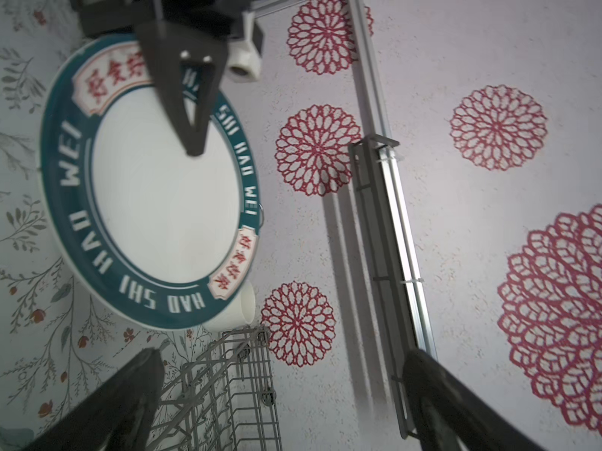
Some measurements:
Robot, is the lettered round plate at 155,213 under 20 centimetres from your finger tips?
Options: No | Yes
Yes
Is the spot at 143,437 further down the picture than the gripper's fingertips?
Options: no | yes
yes
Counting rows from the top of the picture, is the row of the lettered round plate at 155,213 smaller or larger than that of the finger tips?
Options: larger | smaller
smaller
